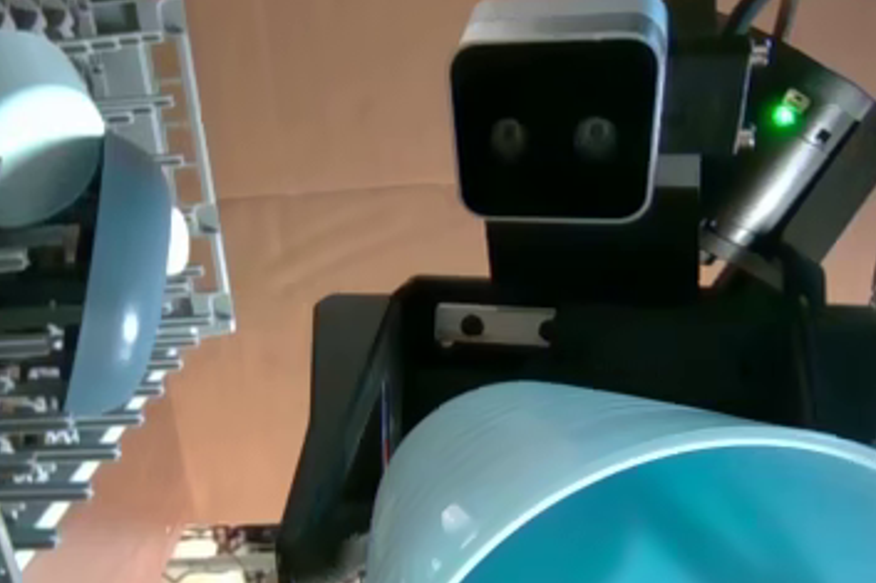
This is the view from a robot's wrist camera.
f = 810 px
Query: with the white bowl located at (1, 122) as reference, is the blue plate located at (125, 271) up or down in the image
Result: Down.
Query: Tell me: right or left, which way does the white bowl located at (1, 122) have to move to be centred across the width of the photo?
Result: Right.
